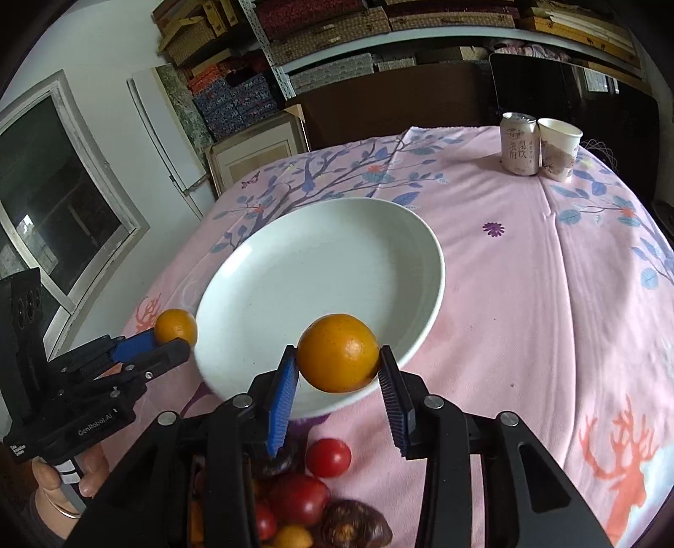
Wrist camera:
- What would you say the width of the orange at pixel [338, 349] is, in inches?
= 1.5
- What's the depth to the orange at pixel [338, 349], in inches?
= 4.3
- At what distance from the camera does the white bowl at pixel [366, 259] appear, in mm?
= 267
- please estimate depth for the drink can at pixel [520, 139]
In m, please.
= 0.254
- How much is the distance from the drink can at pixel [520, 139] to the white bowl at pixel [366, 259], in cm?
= 29.1
